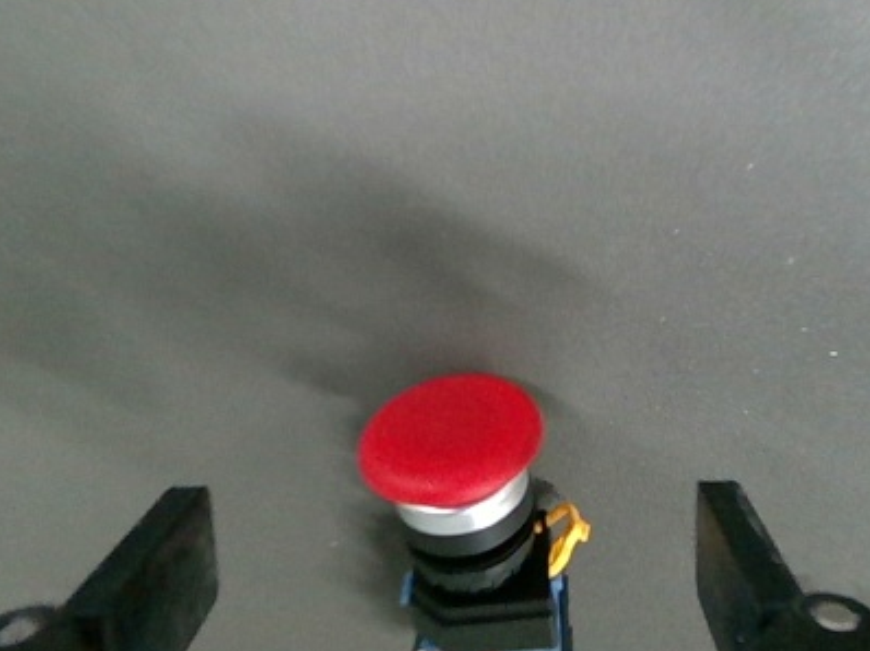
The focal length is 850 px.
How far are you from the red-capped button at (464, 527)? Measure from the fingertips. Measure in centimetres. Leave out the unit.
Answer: 0.6
